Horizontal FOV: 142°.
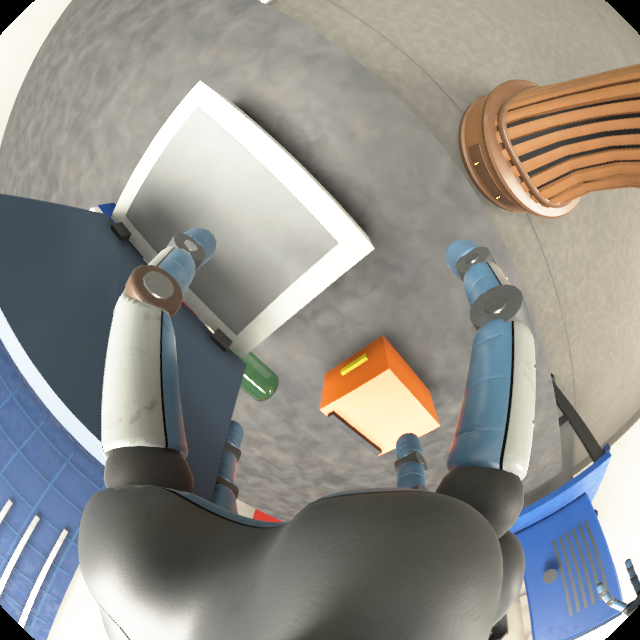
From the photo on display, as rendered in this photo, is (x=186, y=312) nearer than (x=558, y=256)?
Yes

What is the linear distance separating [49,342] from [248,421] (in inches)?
17.27

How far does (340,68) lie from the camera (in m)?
0.21

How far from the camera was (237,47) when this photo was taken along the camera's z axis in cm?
19.3

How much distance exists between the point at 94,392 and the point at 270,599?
13.9 cm

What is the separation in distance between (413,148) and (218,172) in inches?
8.71

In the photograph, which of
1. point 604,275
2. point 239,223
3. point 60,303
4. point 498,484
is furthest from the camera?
point 604,275

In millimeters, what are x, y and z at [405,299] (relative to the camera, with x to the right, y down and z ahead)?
(115, -27, 333)

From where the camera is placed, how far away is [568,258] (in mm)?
965

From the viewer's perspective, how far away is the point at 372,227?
0.30 meters

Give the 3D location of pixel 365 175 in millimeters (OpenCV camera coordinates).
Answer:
(54, -171, 269)

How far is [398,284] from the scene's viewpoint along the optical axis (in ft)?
1.07

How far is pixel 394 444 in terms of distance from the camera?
0.35 m

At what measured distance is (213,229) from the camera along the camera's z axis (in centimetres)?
23.6

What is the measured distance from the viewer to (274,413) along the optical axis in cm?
45.7

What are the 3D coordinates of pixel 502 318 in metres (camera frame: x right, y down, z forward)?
(0.058, 0.000, 0.068)

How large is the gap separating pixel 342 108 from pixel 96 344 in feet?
1.10

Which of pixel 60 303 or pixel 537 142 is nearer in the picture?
pixel 60 303

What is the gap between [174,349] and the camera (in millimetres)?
70

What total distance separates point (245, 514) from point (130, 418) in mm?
2389

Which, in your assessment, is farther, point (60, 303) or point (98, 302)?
point (98, 302)

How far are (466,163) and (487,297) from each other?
1.16m

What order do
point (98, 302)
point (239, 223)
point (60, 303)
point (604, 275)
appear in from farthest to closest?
point (604, 275)
point (239, 223)
point (98, 302)
point (60, 303)
